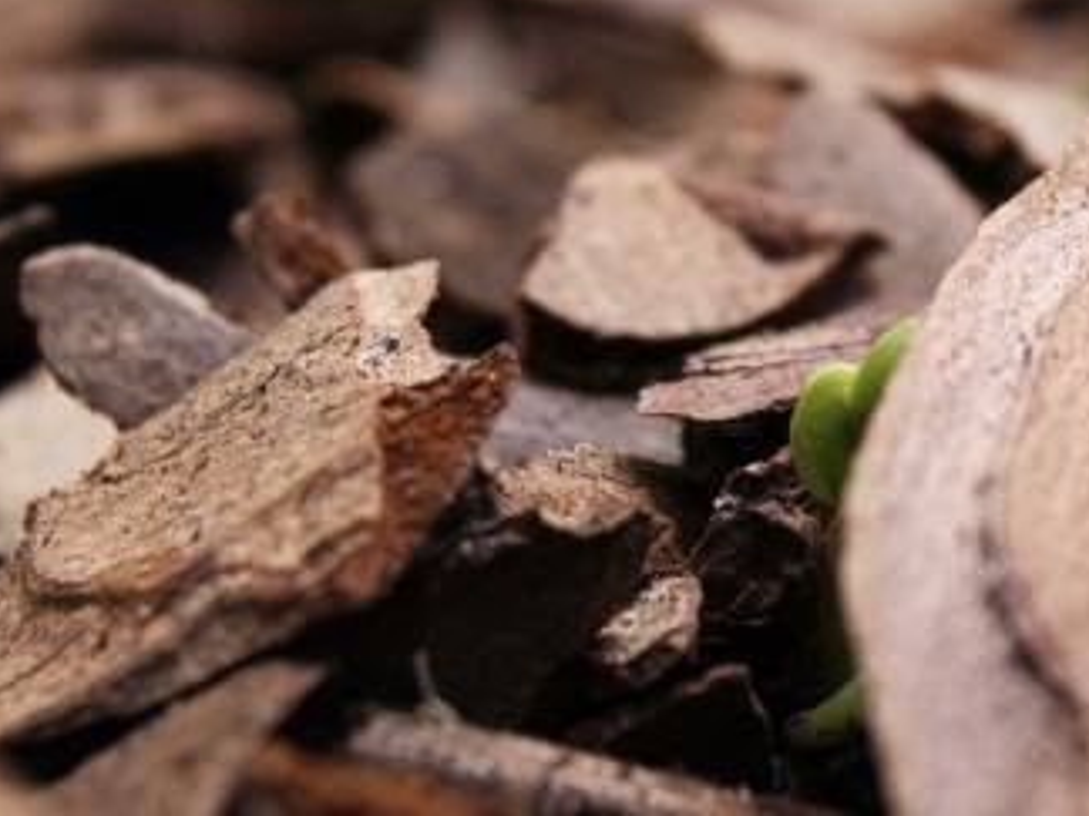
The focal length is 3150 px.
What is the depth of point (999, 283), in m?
0.213
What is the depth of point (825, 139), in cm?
27.4
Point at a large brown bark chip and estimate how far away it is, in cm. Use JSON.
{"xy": [230, 515], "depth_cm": 20.4}
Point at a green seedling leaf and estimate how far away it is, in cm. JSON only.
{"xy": [825, 431], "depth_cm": 21.2}
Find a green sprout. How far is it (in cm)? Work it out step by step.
Pixel: (828, 481)
Opposite edges: (815, 750), (878, 337)
Apparent size = √((878 - 815)² + (750 - 337)²) = 418 px
Real size ≈ 2.8 cm
Depth = focal length · real size / apparent size = 3150 · 2.8 / 418 = 21.1 cm
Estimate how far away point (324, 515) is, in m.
0.198
